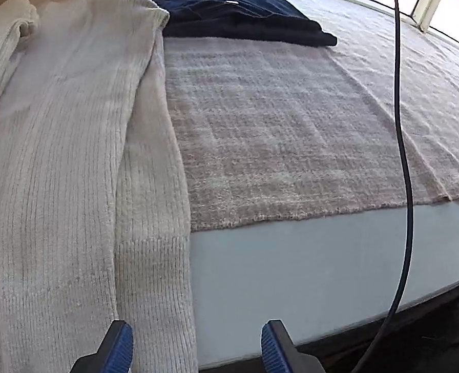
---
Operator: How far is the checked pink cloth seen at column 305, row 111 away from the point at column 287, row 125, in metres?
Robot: The segment joining the checked pink cloth seen at column 305, row 111 and the point at column 287, row 125 has a length of 0.03 meters.
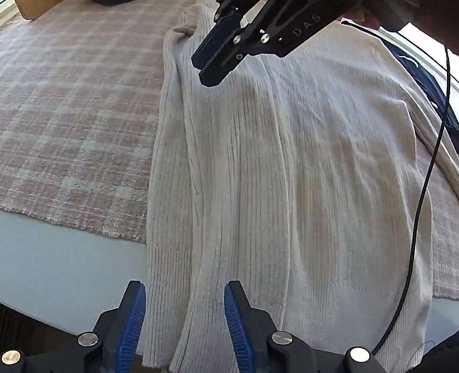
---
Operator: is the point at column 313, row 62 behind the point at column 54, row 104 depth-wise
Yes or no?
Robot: Yes.
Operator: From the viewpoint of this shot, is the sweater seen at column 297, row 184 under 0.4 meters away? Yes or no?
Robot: Yes.
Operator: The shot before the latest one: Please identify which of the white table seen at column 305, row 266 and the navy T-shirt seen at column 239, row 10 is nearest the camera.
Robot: Comparing how far the white table seen at column 305, row 266 and the navy T-shirt seen at column 239, row 10 are from the camera, the nearer is the white table.
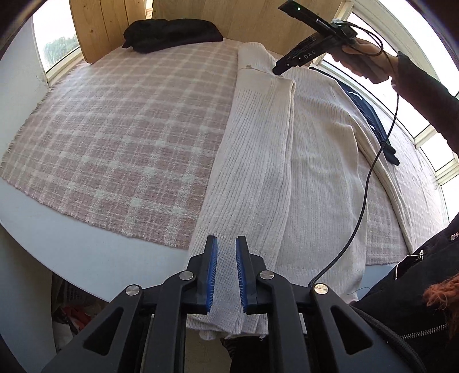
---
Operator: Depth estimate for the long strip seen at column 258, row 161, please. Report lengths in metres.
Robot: The range from the camera to the long strip seen at column 258, row 161 is 0.17 meters.
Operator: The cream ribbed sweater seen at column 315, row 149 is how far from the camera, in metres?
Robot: The depth of the cream ribbed sweater seen at column 315, row 149 is 0.23 meters.
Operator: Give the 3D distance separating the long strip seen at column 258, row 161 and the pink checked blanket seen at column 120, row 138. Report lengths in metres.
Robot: From the long strip seen at column 258, row 161 to the pink checked blanket seen at column 120, row 138 it is 0.16 meters.
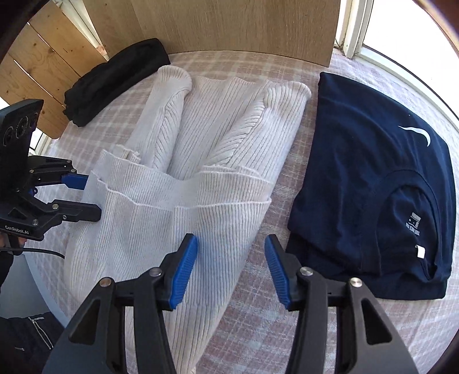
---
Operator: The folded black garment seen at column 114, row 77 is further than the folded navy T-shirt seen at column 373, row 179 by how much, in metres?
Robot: The front-to-back separation from the folded navy T-shirt seen at column 373, row 179 back to the folded black garment seen at column 114, row 77 is 0.11 meters.
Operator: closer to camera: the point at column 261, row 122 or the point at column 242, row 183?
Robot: For the point at column 261, row 122 versus the point at column 242, row 183, closer to the camera is the point at column 242, row 183.
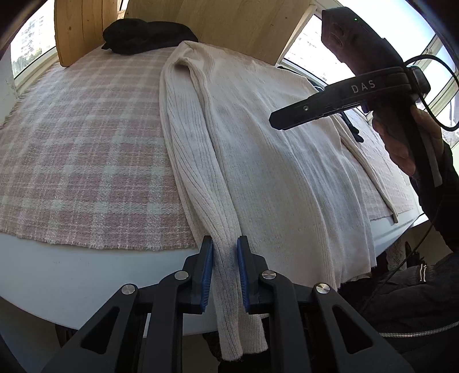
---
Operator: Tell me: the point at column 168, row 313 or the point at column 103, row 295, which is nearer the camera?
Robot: Of the two, the point at column 168, row 313 and the point at column 103, row 295, the one nearest the camera is the point at column 168, row 313.
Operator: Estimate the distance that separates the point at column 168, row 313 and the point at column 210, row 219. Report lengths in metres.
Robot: The point at column 210, row 219 lies at a distance from the point at column 168, row 313 of about 0.09 meters.
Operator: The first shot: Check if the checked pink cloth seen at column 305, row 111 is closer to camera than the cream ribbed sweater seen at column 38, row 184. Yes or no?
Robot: No.
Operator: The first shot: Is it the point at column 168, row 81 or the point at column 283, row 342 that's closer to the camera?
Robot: Looking at the point at column 168, row 81 and the point at column 283, row 342, what sits nearer the lens is the point at column 283, row 342.
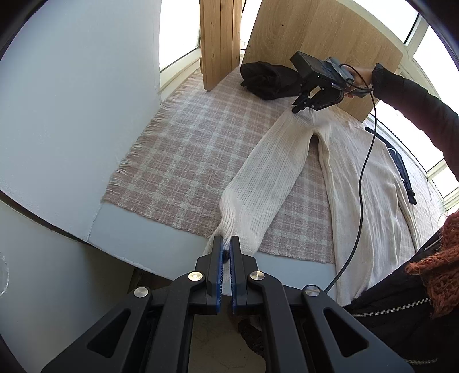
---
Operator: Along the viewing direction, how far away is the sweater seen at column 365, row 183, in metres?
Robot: The camera sees the sweater seen at column 365, row 183 at a depth of 0.34 meters.
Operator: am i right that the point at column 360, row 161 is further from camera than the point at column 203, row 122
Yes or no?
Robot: Yes.
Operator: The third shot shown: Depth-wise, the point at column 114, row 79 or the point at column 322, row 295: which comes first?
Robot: From the camera's viewpoint, the closer of the point at column 114, row 79 and the point at column 322, row 295 is the point at column 322, row 295.
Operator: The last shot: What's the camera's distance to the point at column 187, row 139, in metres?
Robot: The distance between the lens and the point at column 187, row 139 is 0.30 meters.
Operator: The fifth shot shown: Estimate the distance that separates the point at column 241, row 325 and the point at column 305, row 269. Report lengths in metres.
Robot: The estimated distance from the point at column 305, row 269 to the point at column 241, row 325 is 0.09 meters.
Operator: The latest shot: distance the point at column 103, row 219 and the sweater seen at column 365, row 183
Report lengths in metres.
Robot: The point at column 103, row 219 and the sweater seen at column 365, row 183 sit about 0.55 meters from each other.
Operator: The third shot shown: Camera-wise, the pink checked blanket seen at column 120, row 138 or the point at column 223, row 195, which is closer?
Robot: Of the two, the pink checked blanket seen at column 120, row 138 and the point at column 223, row 195, the one nearest the camera is the point at column 223, row 195.
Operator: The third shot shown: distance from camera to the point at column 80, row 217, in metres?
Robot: The point at column 80, row 217 appears at a camera distance of 0.13 meters.
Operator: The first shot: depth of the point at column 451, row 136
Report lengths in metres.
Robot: Relative to the camera, the point at column 451, row 136 sits at a depth of 0.35 meters.
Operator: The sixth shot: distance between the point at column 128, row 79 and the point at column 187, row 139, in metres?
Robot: A straight line from the point at column 128, row 79 to the point at column 187, row 139 would be 0.15 meters long.
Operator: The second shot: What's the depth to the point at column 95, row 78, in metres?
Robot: Relative to the camera, the point at column 95, row 78 sits at a depth of 0.22 meters.
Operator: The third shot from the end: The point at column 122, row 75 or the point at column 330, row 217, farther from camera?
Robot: As for the point at column 122, row 75 and the point at column 330, row 217, the farther away is the point at column 122, row 75.
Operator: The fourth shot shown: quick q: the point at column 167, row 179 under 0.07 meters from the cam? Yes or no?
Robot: No.
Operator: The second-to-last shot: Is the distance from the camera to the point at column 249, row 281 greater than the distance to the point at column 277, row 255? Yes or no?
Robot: No.
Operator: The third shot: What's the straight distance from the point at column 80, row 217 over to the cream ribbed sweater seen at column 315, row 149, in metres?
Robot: Measured point to point, the point at column 80, row 217 and the cream ribbed sweater seen at column 315, row 149 are 0.31 meters apart.
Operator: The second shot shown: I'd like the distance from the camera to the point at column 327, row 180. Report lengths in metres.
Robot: The camera's distance to the point at column 327, row 180 comes out to 0.20 meters.
